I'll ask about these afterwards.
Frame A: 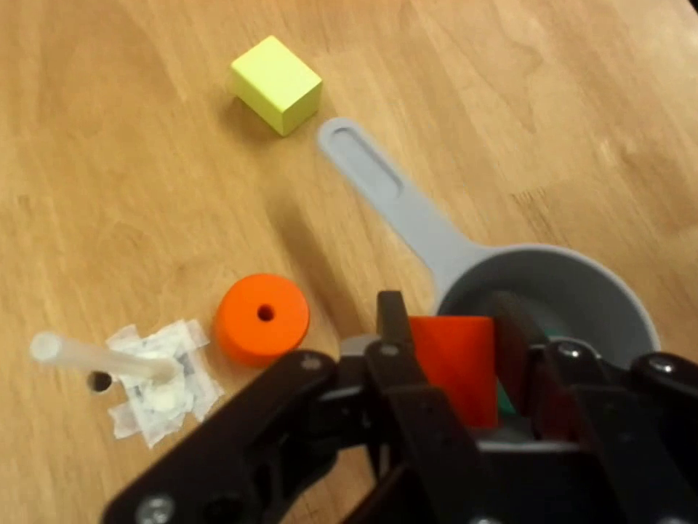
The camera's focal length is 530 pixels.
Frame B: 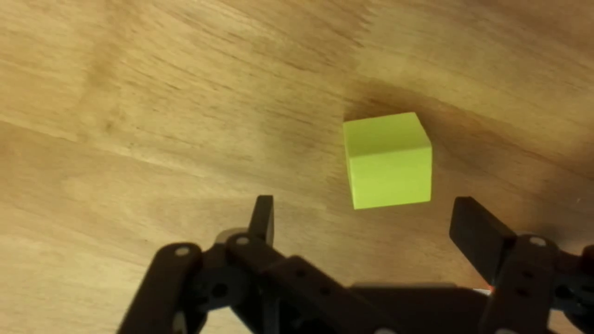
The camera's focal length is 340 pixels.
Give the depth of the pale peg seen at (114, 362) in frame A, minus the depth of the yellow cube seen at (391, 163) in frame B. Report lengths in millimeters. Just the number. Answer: 22
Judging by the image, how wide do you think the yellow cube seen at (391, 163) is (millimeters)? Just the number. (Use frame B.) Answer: 35
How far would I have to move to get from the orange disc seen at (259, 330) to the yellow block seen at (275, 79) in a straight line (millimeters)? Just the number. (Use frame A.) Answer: 118
